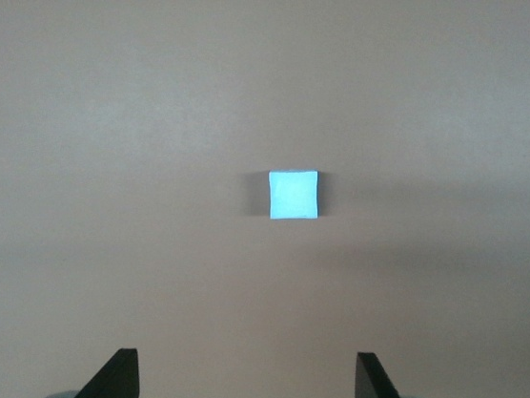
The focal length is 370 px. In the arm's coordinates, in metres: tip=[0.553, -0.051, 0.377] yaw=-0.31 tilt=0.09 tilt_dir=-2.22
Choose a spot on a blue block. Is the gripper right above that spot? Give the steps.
Blue block: pixel (292, 186)
Where the gripper would land: (271, 230)
Gap right in the image: about 0.028 m
Gap up in the image: about 0.066 m
Image right, in the arm's axes = (cos(yaw), sin(yaw)) = (cos(-0.31), sin(-0.31)) = (0.952, -0.305)
Image up, in the arm's axes = (-sin(yaw), cos(yaw)) = (0.305, 0.952)
Move = gap right * image right + gap up * image up = 0.028 * (0.952, -0.305) + 0.066 * (0.305, 0.952) = (0.047, 0.054) m
Target = tip + move = (0.553, -0.051) + (0.047, 0.054) = (0.600, 0.003) m
Distance to move = sqrt(0.047^2 + 0.054^2) = 0.072 m
Lined up (within 0.02 m)? 0.072 >= 0.02, so no
